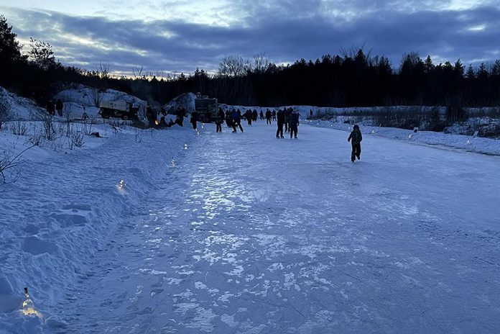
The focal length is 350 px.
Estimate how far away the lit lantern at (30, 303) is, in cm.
295.9
